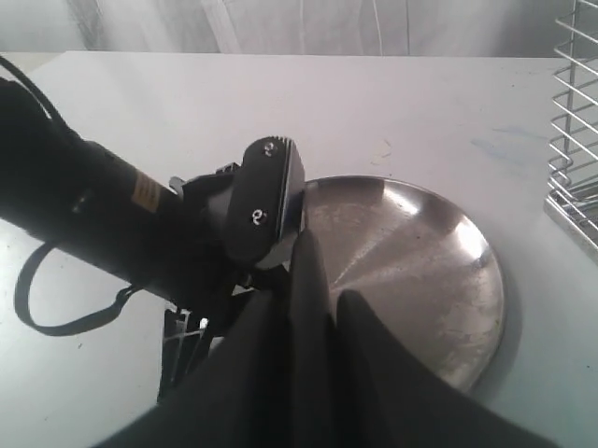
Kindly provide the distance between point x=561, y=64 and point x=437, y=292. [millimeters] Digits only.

407

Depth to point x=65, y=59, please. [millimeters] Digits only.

1056

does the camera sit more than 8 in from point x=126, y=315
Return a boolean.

true

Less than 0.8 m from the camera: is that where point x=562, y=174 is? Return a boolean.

true

